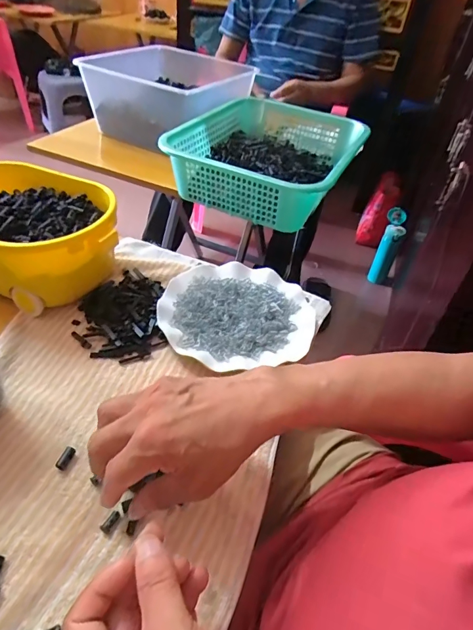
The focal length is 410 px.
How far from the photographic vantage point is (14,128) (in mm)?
2124

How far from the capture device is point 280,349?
45.9 cm

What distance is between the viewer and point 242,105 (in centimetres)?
88.0

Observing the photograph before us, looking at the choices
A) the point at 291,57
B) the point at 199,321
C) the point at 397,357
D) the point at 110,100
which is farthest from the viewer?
the point at 291,57

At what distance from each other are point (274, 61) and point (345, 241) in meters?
0.684

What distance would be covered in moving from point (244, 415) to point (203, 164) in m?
0.470

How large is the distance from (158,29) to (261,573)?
2371 millimetres

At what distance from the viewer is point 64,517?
0.323 metres

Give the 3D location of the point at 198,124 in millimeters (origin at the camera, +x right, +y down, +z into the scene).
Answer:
(-71, -350, 746)

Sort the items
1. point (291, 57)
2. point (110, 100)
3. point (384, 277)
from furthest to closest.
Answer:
point (384, 277) > point (291, 57) > point (110, 100)

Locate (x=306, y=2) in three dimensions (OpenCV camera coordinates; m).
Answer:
(0.206, -0.922, 1.200)

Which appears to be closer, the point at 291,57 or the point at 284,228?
the point at 284,228

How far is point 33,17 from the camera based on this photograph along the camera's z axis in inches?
73.34

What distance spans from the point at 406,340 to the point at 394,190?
24.71 inches

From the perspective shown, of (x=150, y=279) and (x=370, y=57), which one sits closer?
(x=150, y=279)

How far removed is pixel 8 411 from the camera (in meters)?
0.383

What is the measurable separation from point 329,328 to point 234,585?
1105mm

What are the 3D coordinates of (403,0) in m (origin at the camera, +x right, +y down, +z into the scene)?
(0.549, -1.037, 1.341)

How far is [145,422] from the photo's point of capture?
10.81 inches

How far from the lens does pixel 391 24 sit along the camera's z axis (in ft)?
4.723

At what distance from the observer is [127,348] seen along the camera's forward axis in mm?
449

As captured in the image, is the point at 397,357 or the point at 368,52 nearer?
the point at 397,357

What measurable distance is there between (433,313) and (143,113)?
3.362 feet
